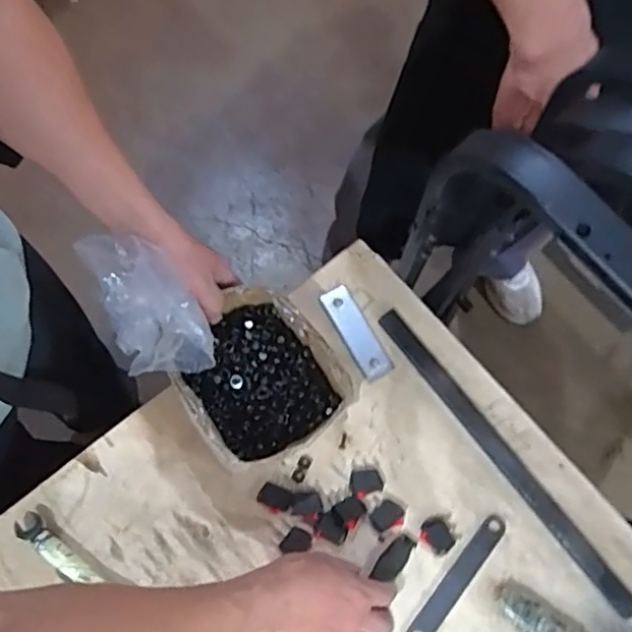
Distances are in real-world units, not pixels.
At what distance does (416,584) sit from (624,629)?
20.1cm

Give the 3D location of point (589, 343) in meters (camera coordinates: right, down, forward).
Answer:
(0.664, 0.073, 1.630)

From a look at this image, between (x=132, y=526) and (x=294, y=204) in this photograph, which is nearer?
(x=132, y=526)

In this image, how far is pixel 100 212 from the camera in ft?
1.788

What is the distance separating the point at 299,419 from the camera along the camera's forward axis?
62.5 cm

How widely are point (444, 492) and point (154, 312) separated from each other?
337 millimetres

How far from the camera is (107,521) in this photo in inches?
23.69

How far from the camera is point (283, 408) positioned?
63.0cm

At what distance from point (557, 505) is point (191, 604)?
0.395 m

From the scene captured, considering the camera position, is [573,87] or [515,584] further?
[515,584]

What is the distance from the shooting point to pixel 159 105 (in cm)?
187.9

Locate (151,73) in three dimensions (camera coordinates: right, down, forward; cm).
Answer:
(-49.4, -71.5, 194.3)

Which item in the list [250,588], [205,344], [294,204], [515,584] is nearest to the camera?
[250,588]

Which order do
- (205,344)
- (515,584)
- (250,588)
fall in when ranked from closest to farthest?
1. (250,588)
2. (205,344)
3. (515,584)

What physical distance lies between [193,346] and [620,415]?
138.0 cm

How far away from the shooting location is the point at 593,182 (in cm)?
39.9

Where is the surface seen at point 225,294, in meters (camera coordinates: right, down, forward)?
(-0.089, -0.020, 0.620)

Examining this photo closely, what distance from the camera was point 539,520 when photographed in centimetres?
63.9

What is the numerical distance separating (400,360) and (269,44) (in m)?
1.709

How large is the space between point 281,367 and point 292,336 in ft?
0.116

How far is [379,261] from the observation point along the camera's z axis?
2.369 feet

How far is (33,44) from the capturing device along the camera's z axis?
17.27 inches

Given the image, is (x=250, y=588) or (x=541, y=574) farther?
(x=541, y=574)
